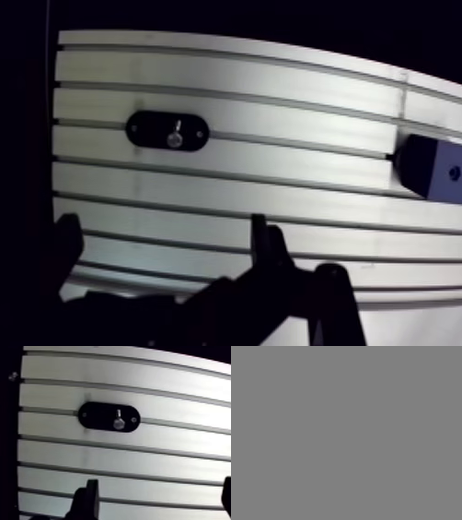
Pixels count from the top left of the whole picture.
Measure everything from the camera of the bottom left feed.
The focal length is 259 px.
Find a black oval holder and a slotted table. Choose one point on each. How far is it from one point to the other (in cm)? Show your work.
Black oval holder: pixel (94, 416), depth ~ 42.2 cm
Slotted table: pixel (169, 502), depth ~ 47.3 cm
Gap in the image plane ~ 20.4 cm
Depth gap = 47.3 - 42.2 = 5.1 cm
Total distance = sqrt(gap in the image plane**2 + depth gap**2) = sqrt(20.4**2 + 5.1**2) = 21.0 cm
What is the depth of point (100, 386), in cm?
42.7
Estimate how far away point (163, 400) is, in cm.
42.9
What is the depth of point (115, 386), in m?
0.43
